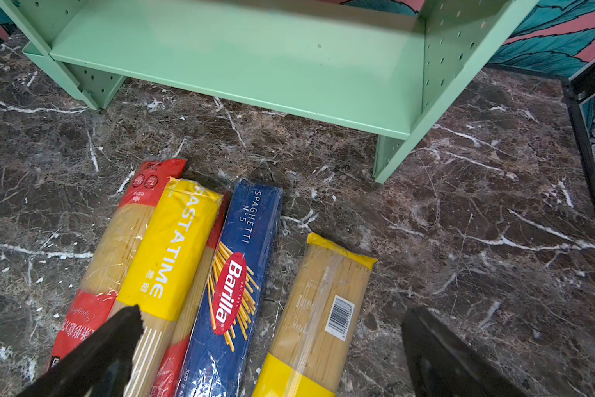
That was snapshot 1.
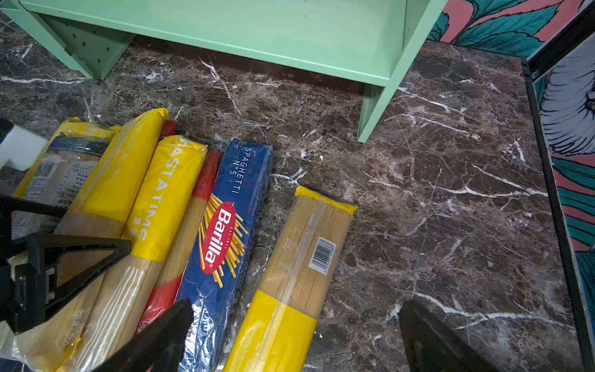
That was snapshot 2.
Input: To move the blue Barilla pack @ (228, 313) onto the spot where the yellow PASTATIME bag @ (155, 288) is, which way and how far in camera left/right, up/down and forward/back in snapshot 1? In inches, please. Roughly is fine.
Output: 3 left, 1 up and 0 back
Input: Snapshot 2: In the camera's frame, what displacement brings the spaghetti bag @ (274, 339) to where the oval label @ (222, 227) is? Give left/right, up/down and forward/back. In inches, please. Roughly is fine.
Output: 3 left, 4 up and 1 forward
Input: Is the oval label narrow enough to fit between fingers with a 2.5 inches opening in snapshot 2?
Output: Yes
